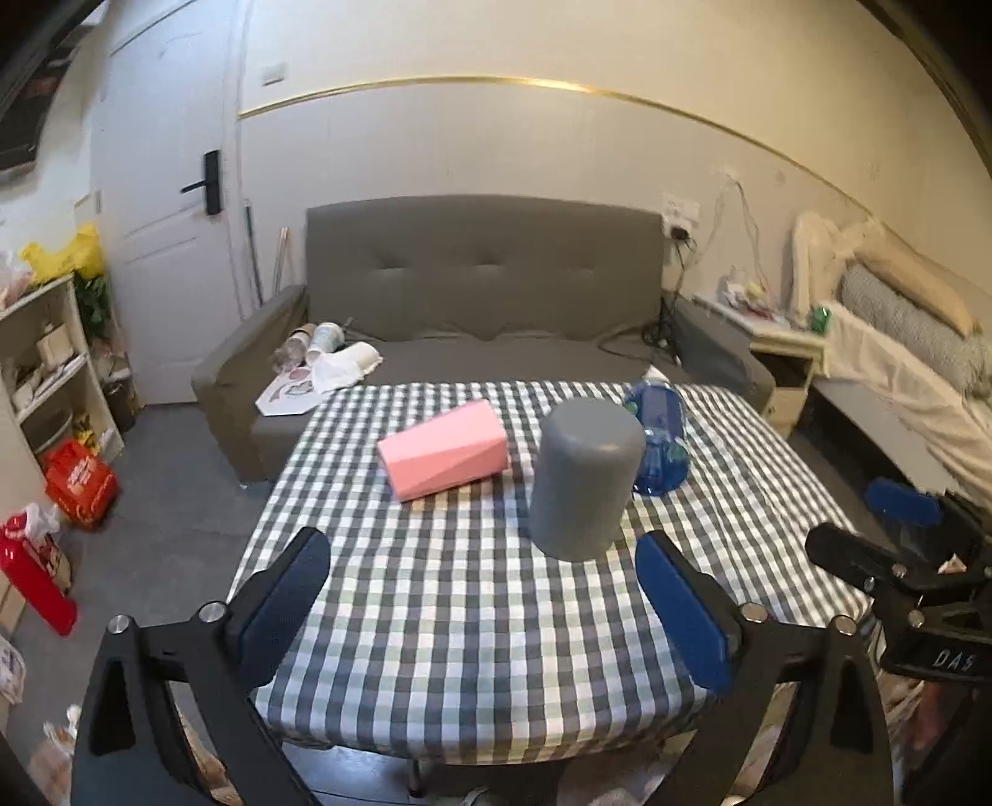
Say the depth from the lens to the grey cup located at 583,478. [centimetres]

21.8 cm

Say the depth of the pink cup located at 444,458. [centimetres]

28.9 cm

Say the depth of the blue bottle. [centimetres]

28.3 cm

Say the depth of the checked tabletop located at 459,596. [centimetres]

23.3 cm

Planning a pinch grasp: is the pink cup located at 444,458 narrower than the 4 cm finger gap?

nope

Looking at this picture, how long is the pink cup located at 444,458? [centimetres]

9.8 cm

